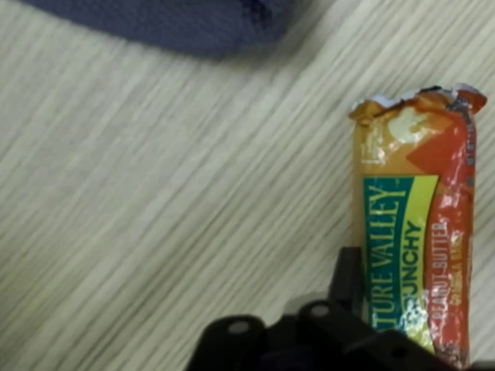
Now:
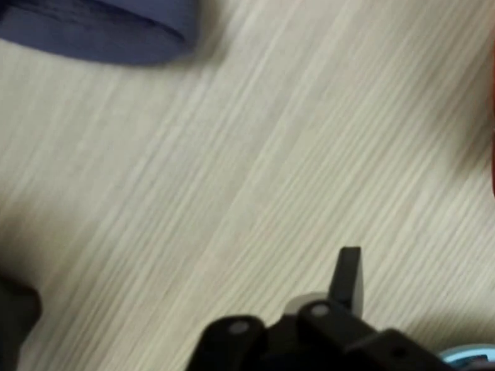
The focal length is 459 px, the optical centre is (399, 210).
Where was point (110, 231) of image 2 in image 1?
[98, 293]
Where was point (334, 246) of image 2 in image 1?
hidden
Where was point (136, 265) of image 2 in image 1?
[129, 347]
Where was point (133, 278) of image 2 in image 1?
[121, 365]
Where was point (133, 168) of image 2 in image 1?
[149, 203]
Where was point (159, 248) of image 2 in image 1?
[167, 325]
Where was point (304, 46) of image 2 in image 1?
[433, 56]
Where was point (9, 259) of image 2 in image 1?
out of view
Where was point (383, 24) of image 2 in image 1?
out of view
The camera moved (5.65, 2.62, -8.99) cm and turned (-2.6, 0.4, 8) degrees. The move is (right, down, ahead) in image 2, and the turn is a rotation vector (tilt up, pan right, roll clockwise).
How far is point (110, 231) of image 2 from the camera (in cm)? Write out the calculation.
In image 1: (98, 293)
Lens distortion: small
Corrected for the turn = (98, 293) rotated by (2.6, -0.4, -8) degrees = (109, 313)
Parallax in y = 313 - 231 = 82 px
Pixels from centre = 313 - 210 = 103 px
Depth = (focal length * move down - pixels from centre * move ahead) / parallax = (459 * 2.62 - 103 * (-8.99)) / 82 = (1202.58 - (-925.97)) / 82 = 2128.55 / 82 = 26.0 cm
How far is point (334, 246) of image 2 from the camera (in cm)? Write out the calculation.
In image 1: hidden, so can't triangulate
Estimated depth ≈ 28.2 cm
